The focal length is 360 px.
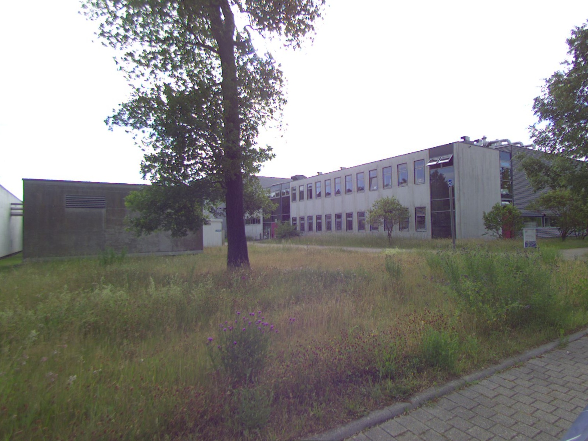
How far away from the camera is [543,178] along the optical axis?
18.5m

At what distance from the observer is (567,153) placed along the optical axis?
14.8 m

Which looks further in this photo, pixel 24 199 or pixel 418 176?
pixel 418 176

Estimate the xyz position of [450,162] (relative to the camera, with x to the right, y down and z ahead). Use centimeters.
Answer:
(1391, -492, 3167)

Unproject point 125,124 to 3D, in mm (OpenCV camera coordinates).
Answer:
(-4609, -2552, 10264)

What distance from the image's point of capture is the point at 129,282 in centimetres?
908

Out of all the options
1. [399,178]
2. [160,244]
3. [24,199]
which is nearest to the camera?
[24,199]

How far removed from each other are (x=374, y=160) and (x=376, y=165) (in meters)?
0.61

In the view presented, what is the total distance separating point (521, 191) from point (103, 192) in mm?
33409

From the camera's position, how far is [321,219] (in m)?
43.7

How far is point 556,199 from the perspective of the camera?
919 inches

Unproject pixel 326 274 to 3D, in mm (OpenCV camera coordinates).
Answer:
(732, 1169, 8149)

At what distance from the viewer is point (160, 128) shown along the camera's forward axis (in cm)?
1015

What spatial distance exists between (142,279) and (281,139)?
8440 mm

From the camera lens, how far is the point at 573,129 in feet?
50.6

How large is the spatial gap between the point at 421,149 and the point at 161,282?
27.3 m

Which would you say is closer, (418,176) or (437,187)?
(437,187)

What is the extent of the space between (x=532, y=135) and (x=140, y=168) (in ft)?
61.2

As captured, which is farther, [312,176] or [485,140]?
[312,176]

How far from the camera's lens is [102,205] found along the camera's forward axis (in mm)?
19817

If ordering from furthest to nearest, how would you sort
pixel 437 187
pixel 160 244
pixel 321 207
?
pixel 321 207, pixel 437 187, pixel 160 244

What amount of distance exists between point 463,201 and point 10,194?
114 feet

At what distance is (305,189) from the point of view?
46654mm
